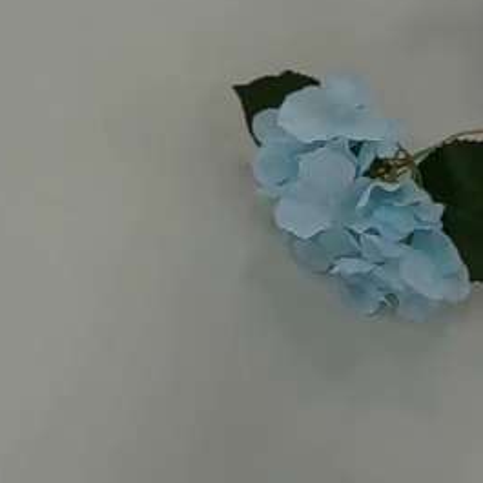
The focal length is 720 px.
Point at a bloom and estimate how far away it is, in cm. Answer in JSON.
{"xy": [316, 159], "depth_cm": 42.3}
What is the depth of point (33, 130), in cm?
48.5
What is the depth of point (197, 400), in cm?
41.0
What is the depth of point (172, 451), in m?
0.390
